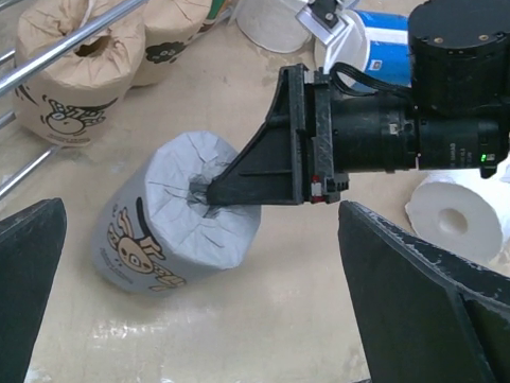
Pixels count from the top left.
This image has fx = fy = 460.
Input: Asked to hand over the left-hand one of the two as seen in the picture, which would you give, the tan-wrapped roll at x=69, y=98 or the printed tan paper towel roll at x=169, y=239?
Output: the tan-wrapped roll
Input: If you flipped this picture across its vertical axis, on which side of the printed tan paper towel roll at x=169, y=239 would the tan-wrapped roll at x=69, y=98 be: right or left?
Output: right
